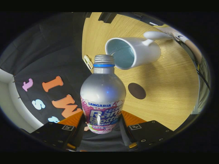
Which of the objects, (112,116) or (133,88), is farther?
(133,88)

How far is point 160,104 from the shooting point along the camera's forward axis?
16.5cm

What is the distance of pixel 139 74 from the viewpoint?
194 millimetres

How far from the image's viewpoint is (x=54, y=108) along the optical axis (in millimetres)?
585

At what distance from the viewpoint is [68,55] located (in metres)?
0.622

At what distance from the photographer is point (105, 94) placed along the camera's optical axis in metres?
0.079

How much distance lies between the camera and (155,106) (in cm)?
18.5

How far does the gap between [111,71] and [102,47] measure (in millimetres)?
227

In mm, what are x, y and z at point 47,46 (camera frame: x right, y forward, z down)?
(-601, 471, -438)

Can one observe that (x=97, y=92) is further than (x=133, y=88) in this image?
No

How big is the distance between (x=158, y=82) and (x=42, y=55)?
931 mm

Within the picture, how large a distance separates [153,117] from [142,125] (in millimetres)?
207

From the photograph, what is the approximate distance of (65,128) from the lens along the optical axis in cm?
5.8

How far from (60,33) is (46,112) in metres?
0.981

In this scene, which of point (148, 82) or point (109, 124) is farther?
point (148, 82)

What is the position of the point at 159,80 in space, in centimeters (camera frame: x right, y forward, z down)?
(11.7, 14.4, -0.6)

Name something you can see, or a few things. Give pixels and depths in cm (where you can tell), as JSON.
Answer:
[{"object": "silver aluminium bottle", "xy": [102, 95], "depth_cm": 7.8}, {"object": "white cup", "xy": [134, 53]}, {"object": "dark round coaster", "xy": [136, 91], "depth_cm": 23.6}, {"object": "wooden table", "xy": [170, 86]}]

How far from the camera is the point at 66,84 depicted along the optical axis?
63.5cm
